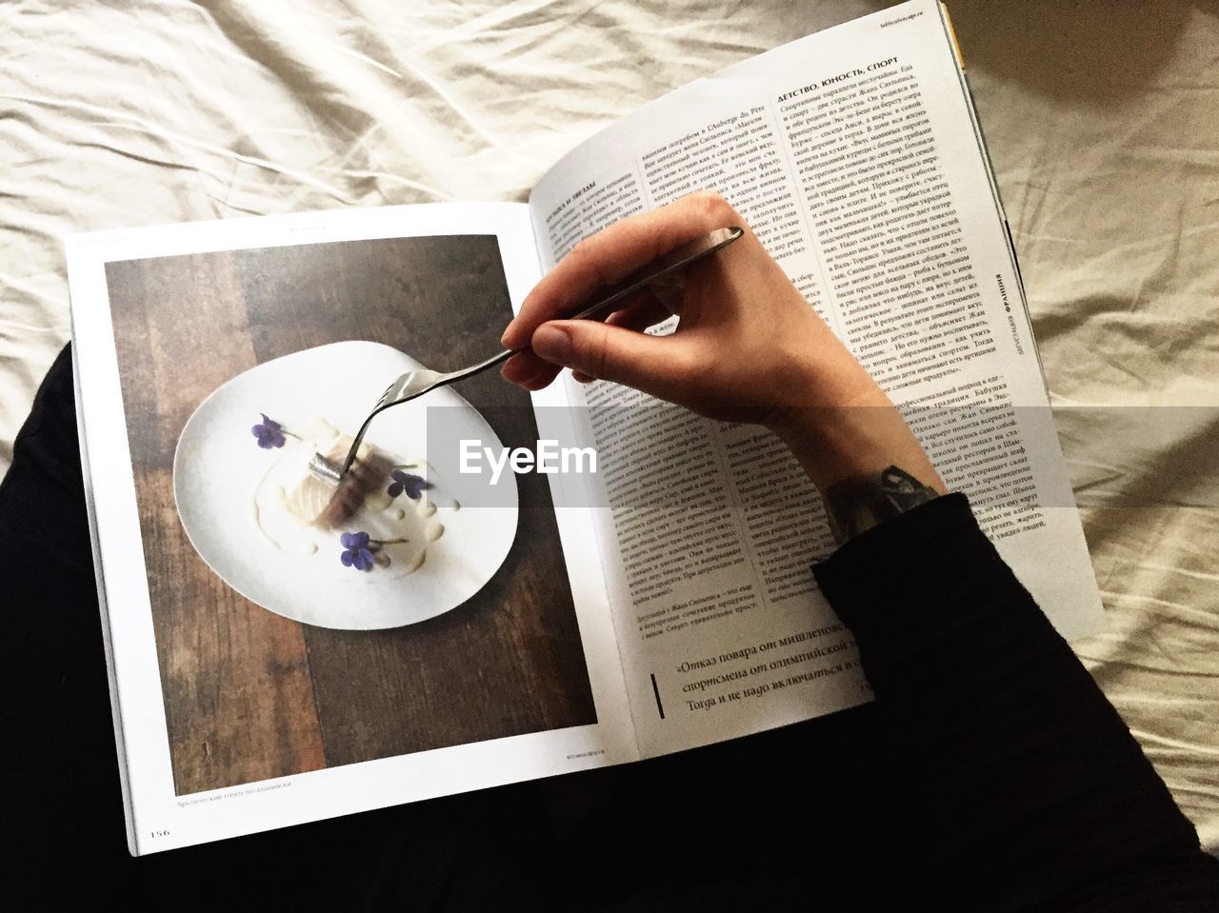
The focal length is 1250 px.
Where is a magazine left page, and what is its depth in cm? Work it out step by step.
Location: (306, 569)
Opposite edges: (248, 223), (399, 803)
Apparent size = √((399 − 248)² + (803 − 223)²) = 599 px
Physical size ≈ 25.9 cm
Depth = focal length × physical size / apparent size = 1250 × 25.9 / 599 = 54.0 cm
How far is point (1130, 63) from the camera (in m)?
0.586
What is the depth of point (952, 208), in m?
0.545
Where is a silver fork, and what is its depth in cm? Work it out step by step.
Location: (597, 304)
Opposite edges: (309, 465), (736, 227)
Apparent size = √((736 − 309)² + (465 − 227)²) = 489 px
Physical size ≈ 19.8 cm
Depth = focal length × physical size / apparent size = 1250 × 19.8 / 489 = 50.6 cm
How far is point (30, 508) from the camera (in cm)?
53.4
